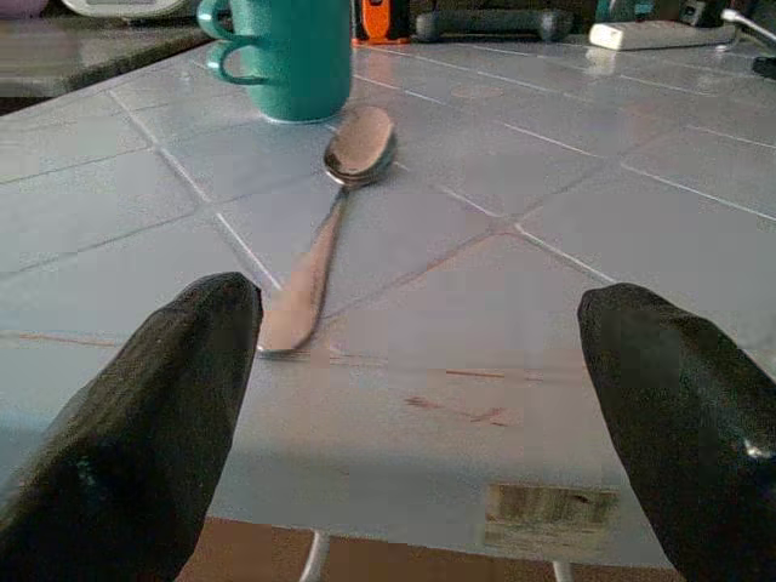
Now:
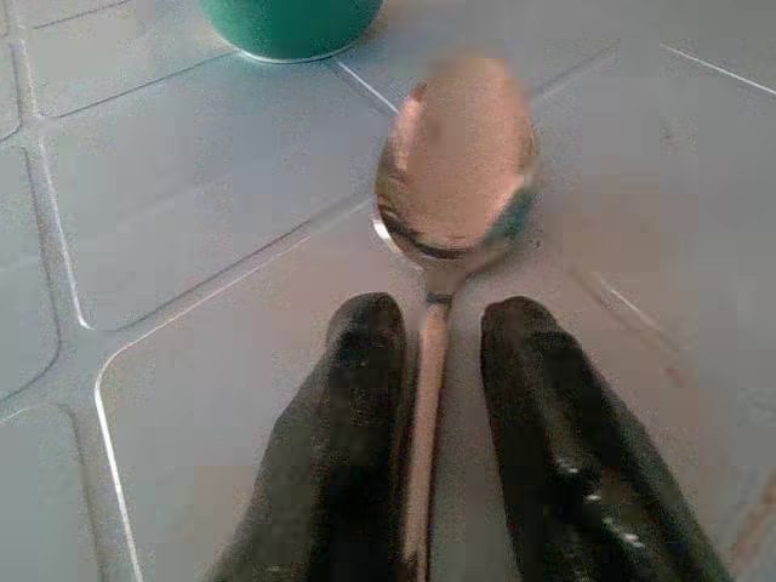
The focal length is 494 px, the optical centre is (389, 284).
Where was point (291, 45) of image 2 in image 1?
[299, 113]
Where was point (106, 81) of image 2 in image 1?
[202, 124]
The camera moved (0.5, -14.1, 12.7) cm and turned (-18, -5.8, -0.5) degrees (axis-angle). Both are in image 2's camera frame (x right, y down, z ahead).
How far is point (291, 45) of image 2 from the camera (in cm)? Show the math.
In image 1: (299, 113)
Lens distortion: small
With the camera's turn undone = (299, 113) rotated by (18, 5.8, 0.5) degrees = (341, -86)
Disparity in y = -86 − 45 = -131 px
Pixels from centre = -86 − 284 = -370 px
Depth = (focal length × move down − pixels from centre × move ahead) / disparity = (494 × (-14.1) − (-370) × 12.7) / (-131) = (-6965.4 − (-4699)) / (-131) = -2266.4 / (-131) = 17.3 cm
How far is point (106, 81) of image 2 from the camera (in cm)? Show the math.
In image 1: (202, 124)
Lens distortion: small
With the camera's turn undone = (202, 124) rotated by (18, 5.8, 0.5) degrees = (233, -66)
Disparity in y = -66 − 81 = -147 px
Pixels from centre = -66 − 284 = -350 px
Depth = (focal length × move down − pixels from centre × move ahead) / disparity = (494 × (-14.1) − (-350) × 12.7) / (-147) = (-6965.4 − (-4445)) / (-147) = -2520.4 / (-147) = 17.1 cm
